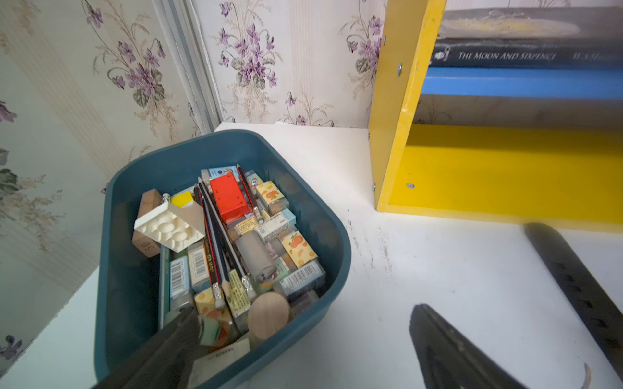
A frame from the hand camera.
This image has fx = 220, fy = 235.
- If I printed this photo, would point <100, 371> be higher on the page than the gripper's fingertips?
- No.
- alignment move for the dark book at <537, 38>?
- In the wrist camera view, aligning the jaws with the dark book at <537, 38> takes a move of 7.1 inches right and 4.4 inches up.
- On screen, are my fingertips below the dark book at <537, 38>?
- Yes.
